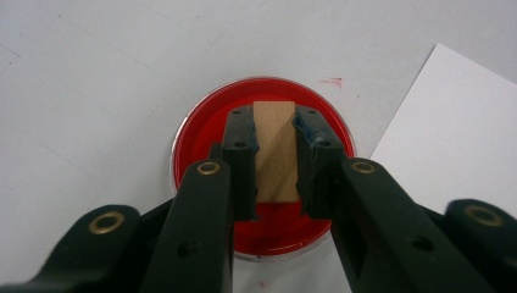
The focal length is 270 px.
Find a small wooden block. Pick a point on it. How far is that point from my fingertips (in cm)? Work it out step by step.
Where the fingertips would meet: pixel (270, 135), depth ≈ 10.8 cm
Small wooden block: pixel (273, 112), depth ≈ 10.1 cm
Ahead = object depth - fingertip depth = 10.1 - 10.8 = -0.7 cm
Right of the fingertips ≈ 0.1 cm
Down from the fingertips ≈ -0.8 cm
Straight-line distance = √(ahead² + right² + down²) = √((-0.7)² + 0.1² + (-0.8)²) = 1.1 cm
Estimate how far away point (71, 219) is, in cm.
11.6
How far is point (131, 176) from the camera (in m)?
0.121
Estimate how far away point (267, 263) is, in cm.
11.3
